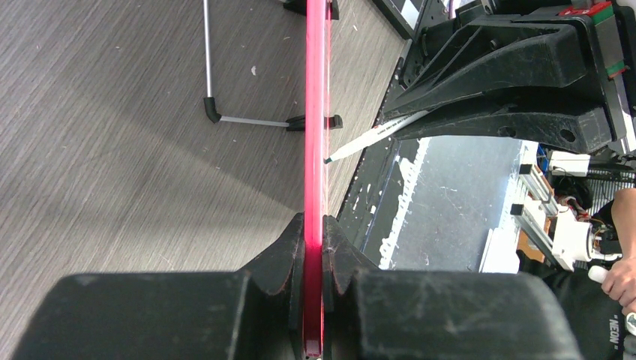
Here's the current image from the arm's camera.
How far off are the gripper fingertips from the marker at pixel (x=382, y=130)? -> 0.106 metres
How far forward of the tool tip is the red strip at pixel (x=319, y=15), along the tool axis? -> 0.027 metres
